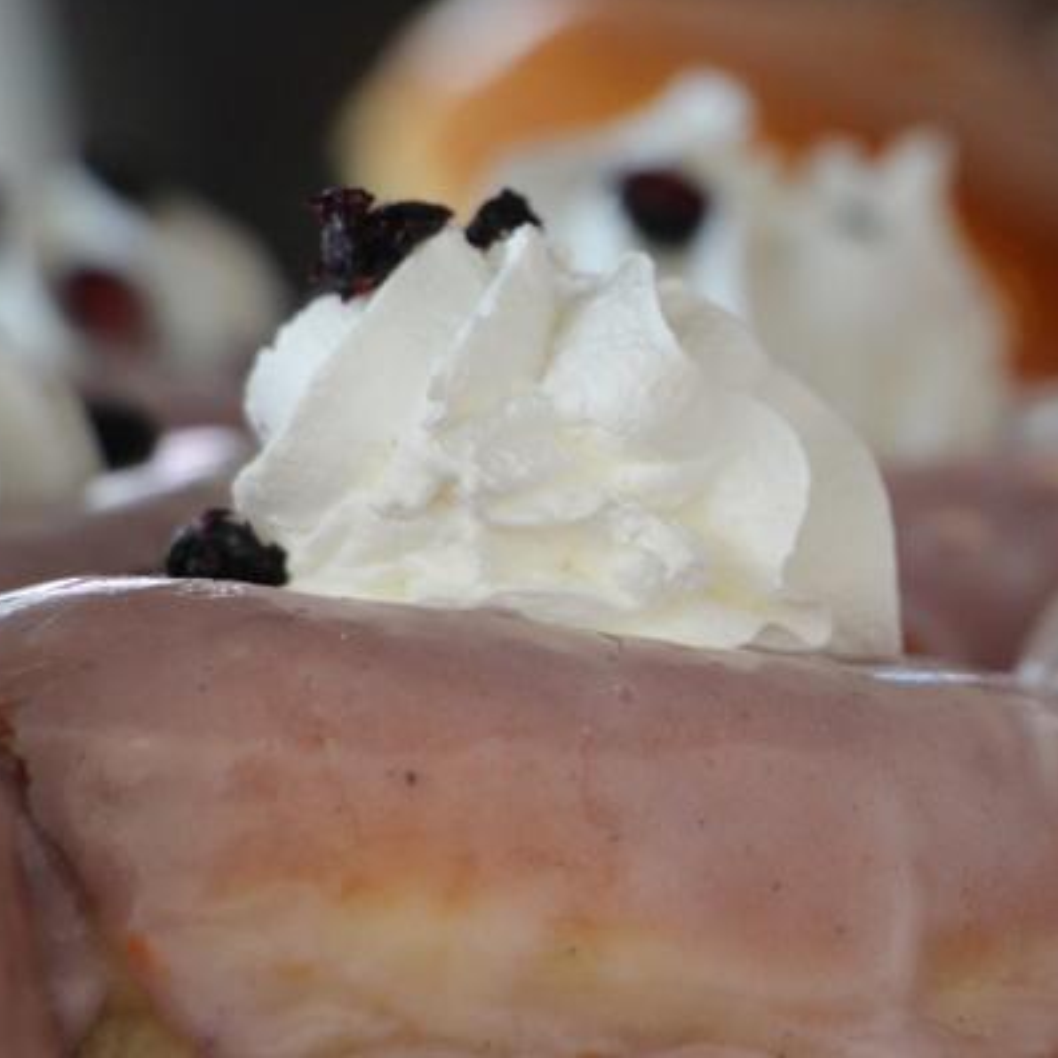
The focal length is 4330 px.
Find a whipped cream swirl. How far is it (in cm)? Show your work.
Location: (566, 457)
Opposite edges: (251, 377), (891, 536)
Apparent size = sqrt((891 - 251)**2 + (536 - 377)**2) = 659 px
Physical size ~ 4.1 cm
Depth = focal length * physical size / apparent size = 4330 * 4.1 / 659 = 26.9 cm
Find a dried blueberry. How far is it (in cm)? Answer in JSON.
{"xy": [366, 238], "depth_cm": 27.2}
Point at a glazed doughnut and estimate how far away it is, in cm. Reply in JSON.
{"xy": [798, 83], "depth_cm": 52.6}
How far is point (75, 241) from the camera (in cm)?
43.6
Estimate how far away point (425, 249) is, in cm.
27.3
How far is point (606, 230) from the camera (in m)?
0.386
